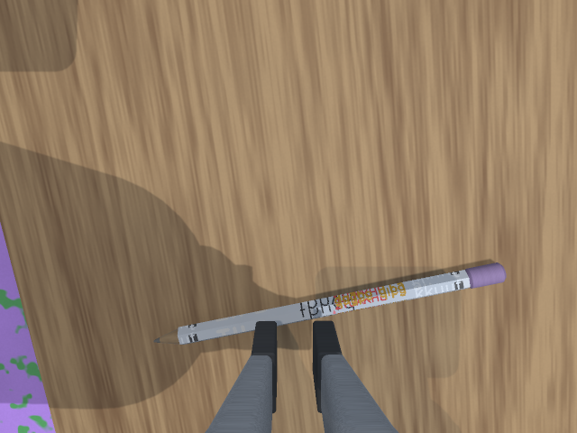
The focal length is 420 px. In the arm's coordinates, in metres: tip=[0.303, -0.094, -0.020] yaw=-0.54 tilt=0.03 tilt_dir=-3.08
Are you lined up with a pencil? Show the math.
Pencil: pixel (339, 304)
Going straight down, the gripper lands at: (294, 327)
Gap right in the picture ≈ 0.016 m
Gap up in the picture ≈ 0.012 m
Picture right, in the arm's axes = (cos(yaw), sin(yaw)) = (cos(-0.54), sin(-0.54)) = (0.858, -0.514)
Picture up, in the arm's axes = (-sin(yaw), cos(yaw)) = (0.514, 0.858)
Move = gap right × picture right + gap up × picture up = 0.016 × (0.858, -0.514) + 0.012 × (0.514, 0.858) = (0.020, 0.002) m
Target = tip + move = (0.303, -0.094) + (0.020, 0.002) = (0.323, -0.092) m
Length of the move = √(0.020² + 0.002²) = 0.02010 m
Lined up (within 0.02 m)? 0.02010 ≥ 0.02, so no
